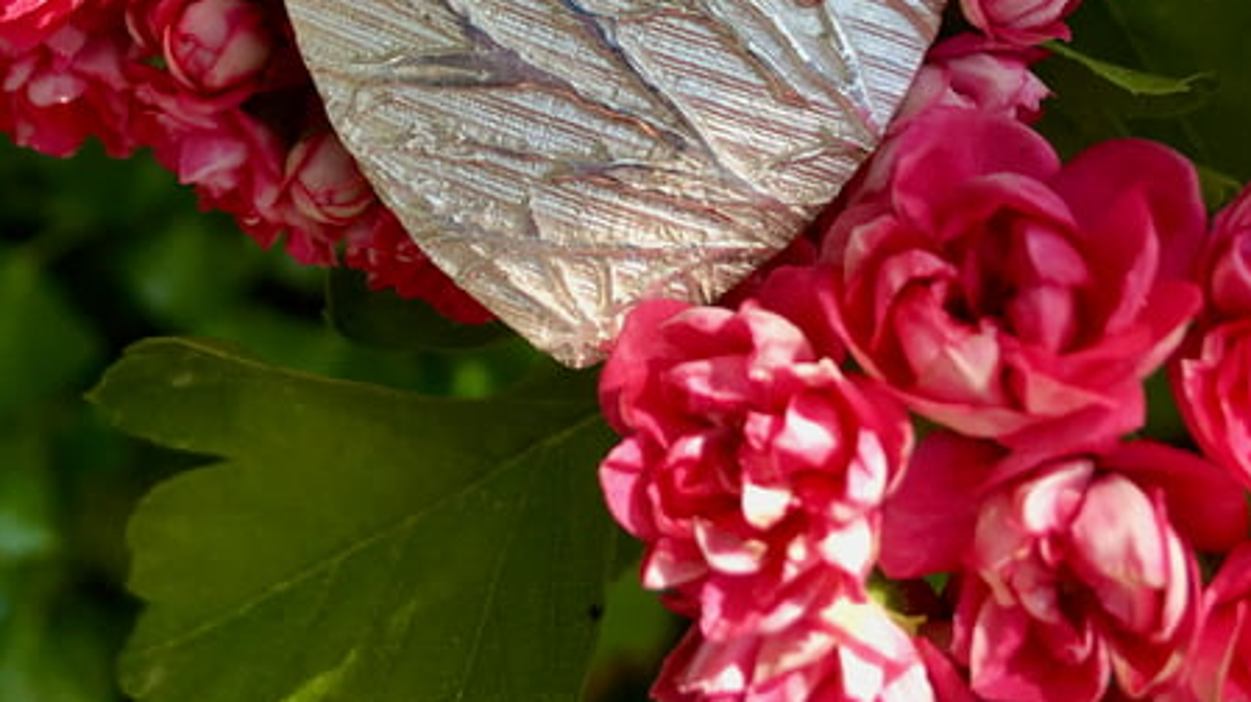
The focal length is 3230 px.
(1) Checking: how far is point x=1210, y=132 from the red-pink rose-like bloom at x=1018, y=277?
A: 1.0 inches
B: 0.7 inches
C: 2.3 inches
D: 1.5 inches
Solution: D
(2) Estimate how far from the lens the red-pink rose-like bloom at x=1018, y=277 is.
A: 5.5 inches
B: 8.7 inches
Solution: A
(3) Identify the one closer to the camera: point x=1210, y=132 or point x=1138, y=488.
A: point x=1138, y=488
B: point x=1210, y=132
Solution: A
(4) Check: point x=709, y=260 nearer than 3 inches to camera?
A: Yes
B: No
Solution: B
(5) distance camera point x=469, y=140
A: 6.0 inches
B: 10.9 inches
Solution: A
